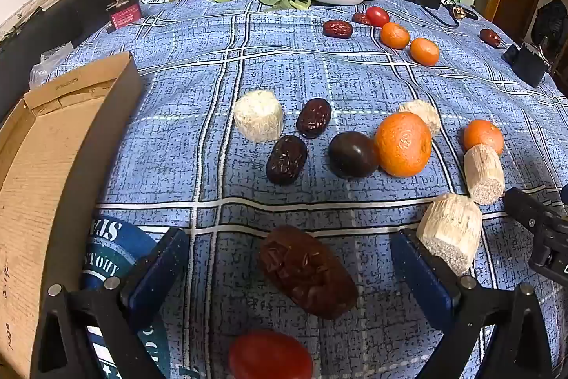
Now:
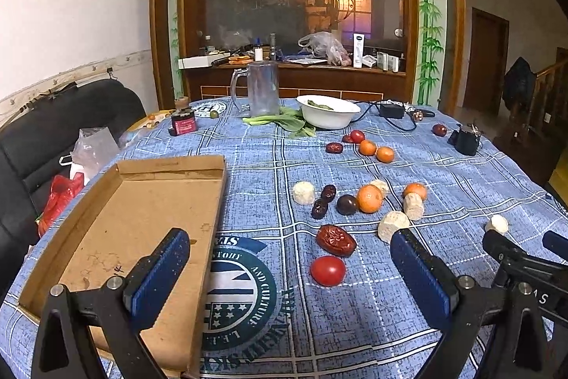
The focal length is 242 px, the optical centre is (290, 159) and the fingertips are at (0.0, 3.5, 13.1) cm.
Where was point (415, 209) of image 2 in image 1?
[493, 186]
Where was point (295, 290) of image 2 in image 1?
out of view
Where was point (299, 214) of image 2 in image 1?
[239, 170]
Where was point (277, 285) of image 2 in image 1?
[172, 352]
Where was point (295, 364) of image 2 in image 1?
out of view
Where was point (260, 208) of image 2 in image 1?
[172, 151]
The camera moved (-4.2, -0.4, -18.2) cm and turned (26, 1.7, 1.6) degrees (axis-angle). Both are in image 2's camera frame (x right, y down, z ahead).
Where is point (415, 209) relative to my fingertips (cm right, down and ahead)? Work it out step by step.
Same point in image 1: (493, 186)
Lens distortion: too large to triangulate
Estimated depth ≈ 27.4 cm
Right of the camera ≈ 16.0 cm
Down from the camera ≈ 6.3 cm
Offset = (right, down, depth) - fingertips = (16.0, 6.3, 27.4) - (0.0, 3.5, 13.1) = (16.0, 2.8, 14.3) cm
Between the fingers? no
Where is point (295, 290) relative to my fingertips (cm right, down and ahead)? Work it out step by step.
Same point in image 1: out of view, so can't triangulate
Estimated depth ≈ 20.0 cm
Right of the camera ≈ 0.5 cm
Down from the camera ≈ 12.1 cm
Offset = (right, down, depth) - fingertips = (0.5, 12.1, 20.0) - (0.0, 3.5, 13.1) = (0.5, 8.6, 6.9) cm
Between the fingers? no
